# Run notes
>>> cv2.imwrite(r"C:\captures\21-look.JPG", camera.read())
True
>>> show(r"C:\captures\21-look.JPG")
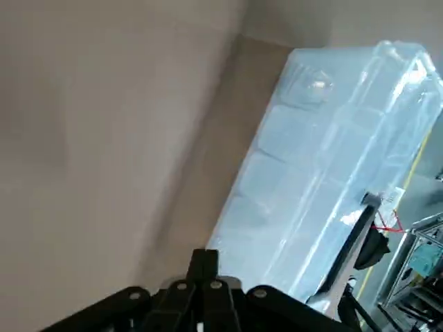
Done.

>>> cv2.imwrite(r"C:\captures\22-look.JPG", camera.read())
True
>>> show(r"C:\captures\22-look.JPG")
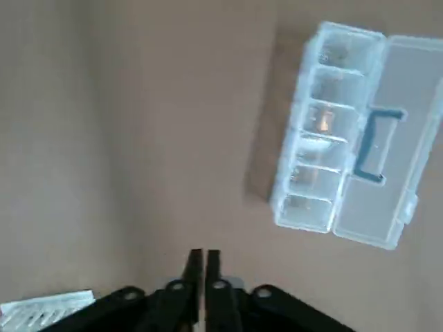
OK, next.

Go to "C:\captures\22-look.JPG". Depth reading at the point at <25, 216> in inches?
23.4
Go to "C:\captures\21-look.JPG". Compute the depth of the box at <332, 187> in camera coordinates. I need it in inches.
8.8
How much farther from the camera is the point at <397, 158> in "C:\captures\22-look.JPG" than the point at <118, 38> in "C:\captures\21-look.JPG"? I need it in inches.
13.5
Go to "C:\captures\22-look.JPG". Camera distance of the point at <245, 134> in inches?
22.0
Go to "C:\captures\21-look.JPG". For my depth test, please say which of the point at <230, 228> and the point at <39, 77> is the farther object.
point at <230, 228>
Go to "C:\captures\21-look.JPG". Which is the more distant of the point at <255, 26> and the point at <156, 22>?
point at <255, 26>
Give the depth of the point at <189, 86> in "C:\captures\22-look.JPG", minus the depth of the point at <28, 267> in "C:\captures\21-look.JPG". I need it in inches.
12.1
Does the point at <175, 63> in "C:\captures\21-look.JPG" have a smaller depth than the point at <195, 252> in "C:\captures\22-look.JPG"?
no
